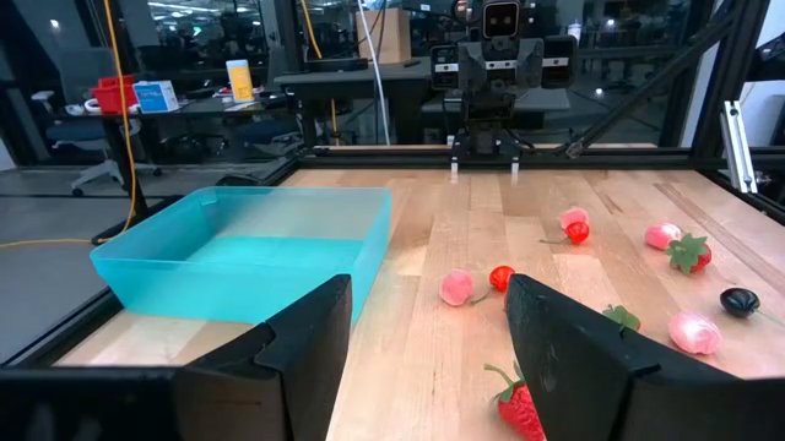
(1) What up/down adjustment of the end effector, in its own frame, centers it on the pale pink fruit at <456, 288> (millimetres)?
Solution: down by 124 millimetres
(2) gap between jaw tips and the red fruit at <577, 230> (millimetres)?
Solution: about 398 millimetres
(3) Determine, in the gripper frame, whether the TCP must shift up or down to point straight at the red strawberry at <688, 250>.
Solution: down
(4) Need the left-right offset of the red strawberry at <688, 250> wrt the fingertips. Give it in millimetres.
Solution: right by 278 millimetres
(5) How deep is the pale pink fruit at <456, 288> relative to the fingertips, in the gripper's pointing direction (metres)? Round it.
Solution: about 0.23 metres
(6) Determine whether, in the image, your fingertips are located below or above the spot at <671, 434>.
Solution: above
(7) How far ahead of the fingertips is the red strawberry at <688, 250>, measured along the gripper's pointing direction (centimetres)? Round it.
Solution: about 26 centimetres
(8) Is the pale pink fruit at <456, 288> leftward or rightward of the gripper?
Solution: right
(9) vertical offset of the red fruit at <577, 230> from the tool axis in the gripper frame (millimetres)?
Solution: down by 107 millimetres
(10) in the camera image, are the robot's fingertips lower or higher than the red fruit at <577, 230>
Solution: lower
